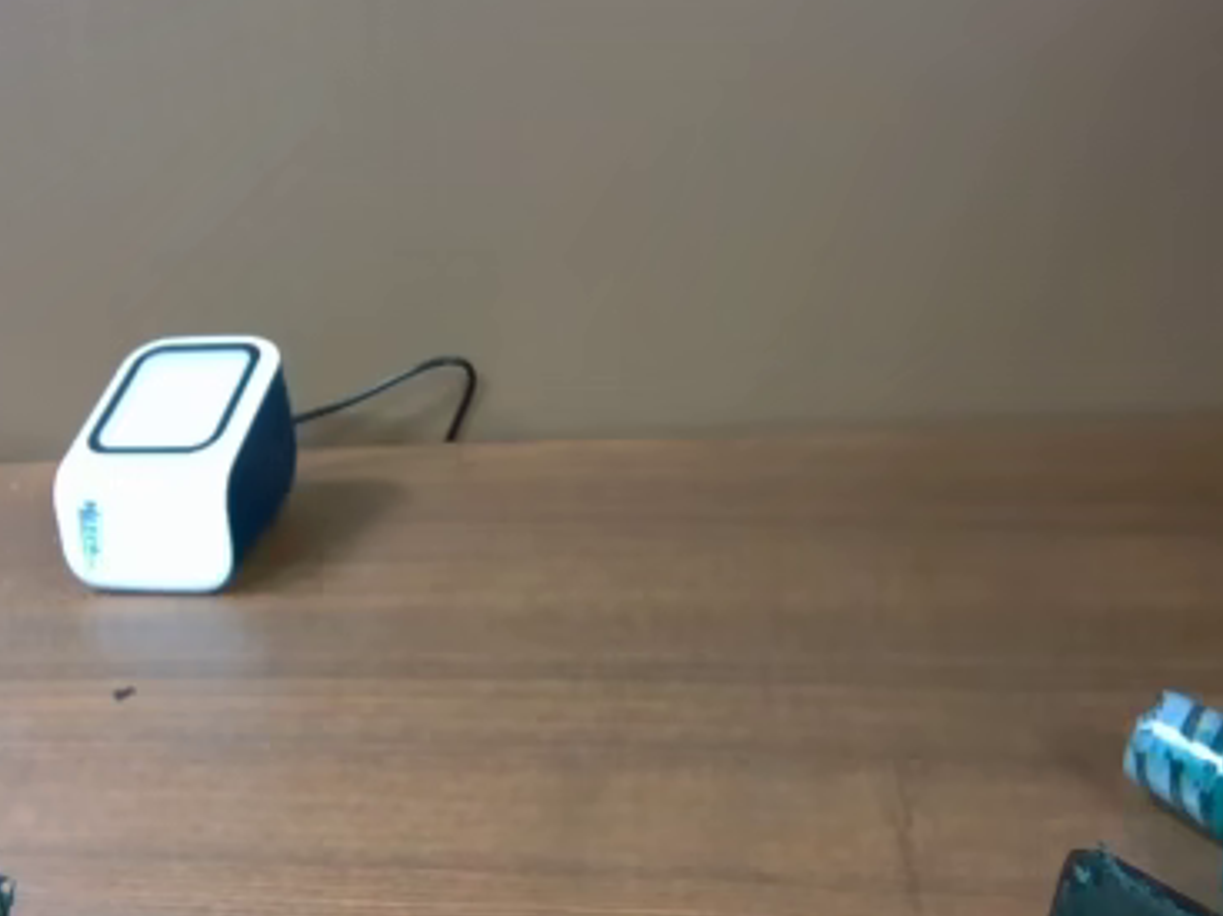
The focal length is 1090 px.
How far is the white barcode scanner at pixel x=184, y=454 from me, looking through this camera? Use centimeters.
49.7 cm.
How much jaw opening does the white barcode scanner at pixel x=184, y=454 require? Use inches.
4.3 in.
